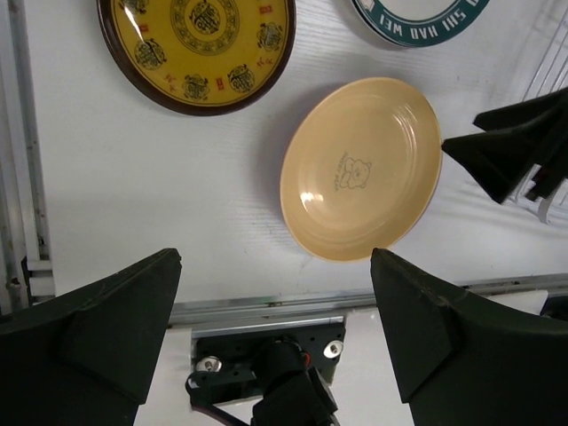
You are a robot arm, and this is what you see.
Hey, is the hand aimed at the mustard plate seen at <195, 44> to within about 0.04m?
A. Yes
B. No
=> B. No
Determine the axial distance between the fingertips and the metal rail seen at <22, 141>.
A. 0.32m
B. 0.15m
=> B. 0.15m
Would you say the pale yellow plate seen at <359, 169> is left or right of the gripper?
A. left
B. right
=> B. right
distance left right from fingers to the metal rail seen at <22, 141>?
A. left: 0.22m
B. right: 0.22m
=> A. left: 0.22m
